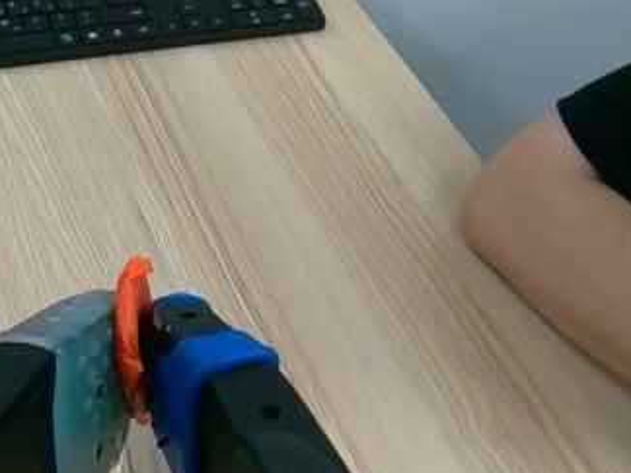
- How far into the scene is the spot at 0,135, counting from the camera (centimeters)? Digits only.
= 49
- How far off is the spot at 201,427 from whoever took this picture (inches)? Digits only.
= 4
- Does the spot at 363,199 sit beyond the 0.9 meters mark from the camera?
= no
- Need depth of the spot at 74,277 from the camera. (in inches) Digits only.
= 17
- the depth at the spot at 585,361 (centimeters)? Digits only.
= 48
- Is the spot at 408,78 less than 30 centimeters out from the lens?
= no
